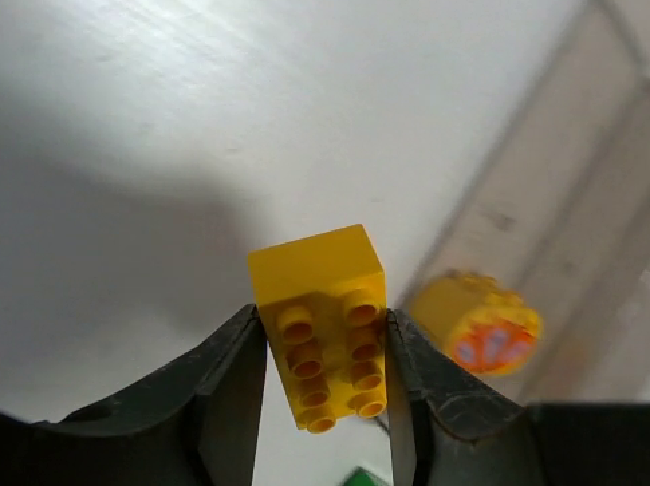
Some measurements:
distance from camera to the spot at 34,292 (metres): 0.169
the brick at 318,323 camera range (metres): 0.131
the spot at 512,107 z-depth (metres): 0.242
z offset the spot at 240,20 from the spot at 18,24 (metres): 0.027
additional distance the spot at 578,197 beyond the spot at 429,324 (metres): 0.052
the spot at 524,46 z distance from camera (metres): 0.231
